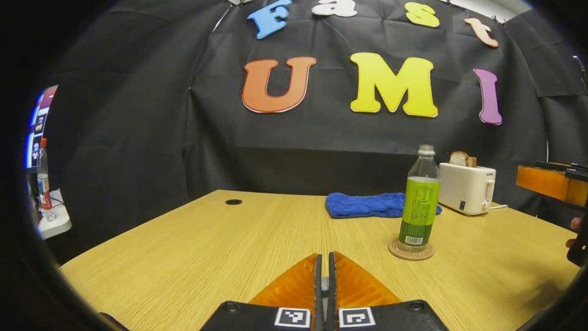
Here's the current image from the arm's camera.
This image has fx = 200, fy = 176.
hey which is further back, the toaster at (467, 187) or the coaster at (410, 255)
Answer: toaster
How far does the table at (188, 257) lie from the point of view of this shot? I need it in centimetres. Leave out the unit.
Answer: 25.5
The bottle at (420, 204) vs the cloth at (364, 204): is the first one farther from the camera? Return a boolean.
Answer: false
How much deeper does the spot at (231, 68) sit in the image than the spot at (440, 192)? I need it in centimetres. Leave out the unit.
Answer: 25.8
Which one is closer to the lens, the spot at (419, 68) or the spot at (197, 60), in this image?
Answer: spot at (419, 68)
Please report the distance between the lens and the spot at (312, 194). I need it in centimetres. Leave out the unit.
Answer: 70.9
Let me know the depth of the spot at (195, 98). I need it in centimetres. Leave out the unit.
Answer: 77.9
